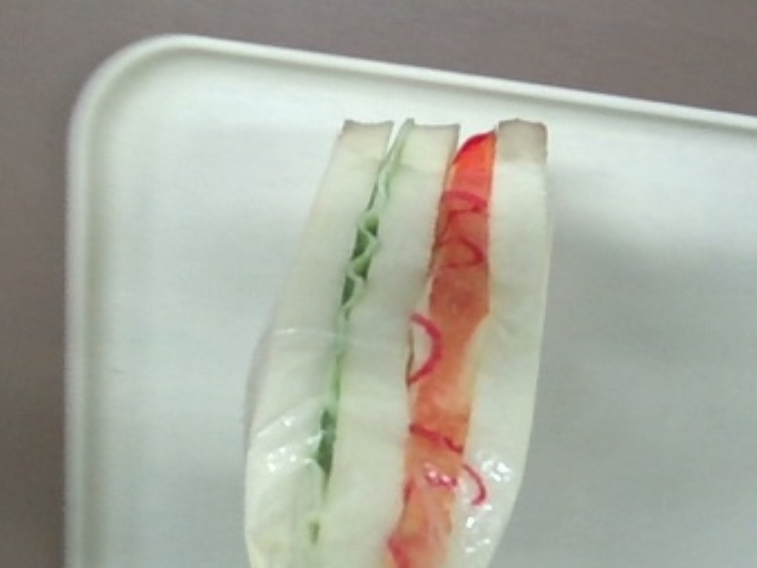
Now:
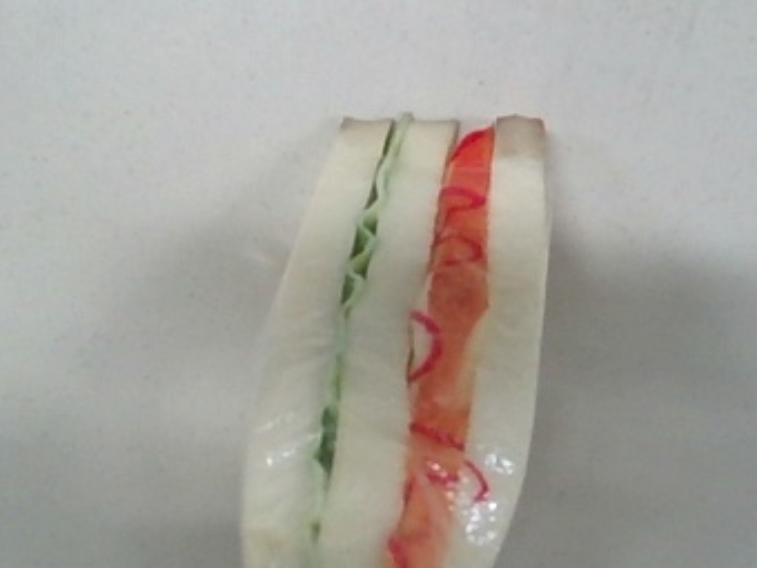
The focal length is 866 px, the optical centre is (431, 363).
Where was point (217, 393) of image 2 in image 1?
hidden
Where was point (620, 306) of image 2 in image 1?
out of view
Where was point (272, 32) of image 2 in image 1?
[559, 219]
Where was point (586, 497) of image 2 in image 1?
out of view
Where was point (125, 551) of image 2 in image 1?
out of view
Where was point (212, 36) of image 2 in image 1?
hidden
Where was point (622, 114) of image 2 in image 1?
out of view
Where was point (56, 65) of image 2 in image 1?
hidden
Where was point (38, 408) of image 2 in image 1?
hidden
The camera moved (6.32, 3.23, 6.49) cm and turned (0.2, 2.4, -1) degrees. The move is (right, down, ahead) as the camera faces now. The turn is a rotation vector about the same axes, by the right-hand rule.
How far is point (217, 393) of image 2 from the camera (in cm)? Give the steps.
Same point in image 1: hidden, so can't triangulate
Estimated depth: about 21.6 cm
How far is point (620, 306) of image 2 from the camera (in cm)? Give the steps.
Same point in image 1: out of view, so can't triangulate
Estimated depth: about 21.0 cm
